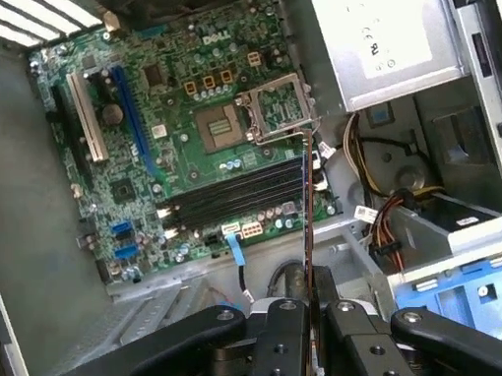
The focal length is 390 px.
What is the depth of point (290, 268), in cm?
39.7
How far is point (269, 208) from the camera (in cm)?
37.9
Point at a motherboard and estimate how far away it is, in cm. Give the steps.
Pixel: (176, 118)
Endpoints: (66, 169), (312, 103)
Span in pixels = √((312 − 66)² + (169 − 103)²) = 255 px
Actual span ≈ 24.7 cm
Distance from the camera = focal length × actual span ÷ span in pixels = 390 × 24.7 ÷ 255 = 37.8 cm
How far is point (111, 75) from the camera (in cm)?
36.9
